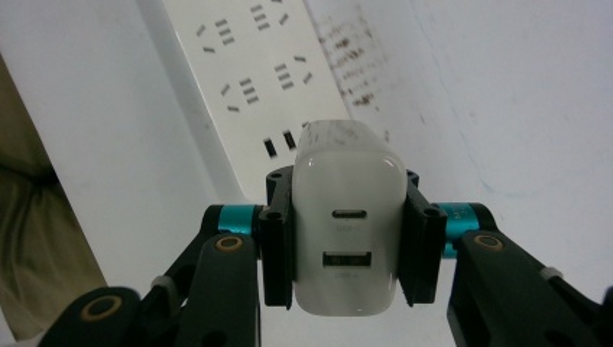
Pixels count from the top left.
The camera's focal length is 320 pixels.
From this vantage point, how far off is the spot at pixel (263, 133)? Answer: 21.0 centimeters
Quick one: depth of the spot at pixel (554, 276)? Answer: 6.4 centimeters
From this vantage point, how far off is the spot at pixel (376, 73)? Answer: 23.7 centimeters
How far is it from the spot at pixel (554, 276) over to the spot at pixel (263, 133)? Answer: 17.3 centimeters
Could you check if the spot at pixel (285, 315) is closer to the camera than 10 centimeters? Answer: nope
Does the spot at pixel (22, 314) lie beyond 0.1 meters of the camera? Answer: yep
